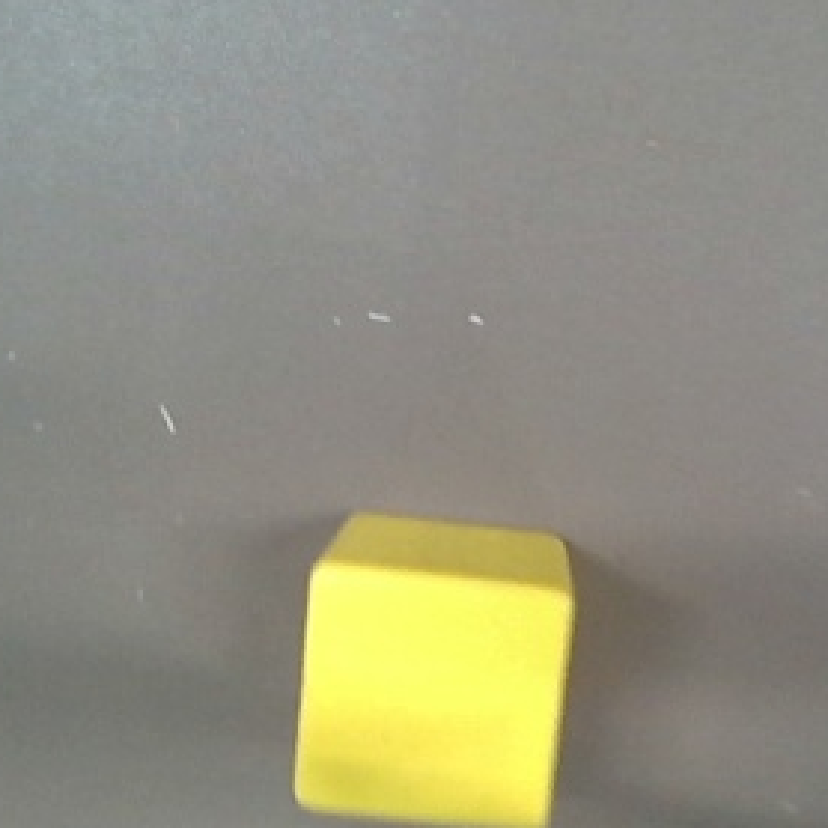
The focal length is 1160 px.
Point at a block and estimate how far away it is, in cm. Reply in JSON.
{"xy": [433, 671], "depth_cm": 22.2}
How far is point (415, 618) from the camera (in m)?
0.22
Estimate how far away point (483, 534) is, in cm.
25.7
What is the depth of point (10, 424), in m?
0.26
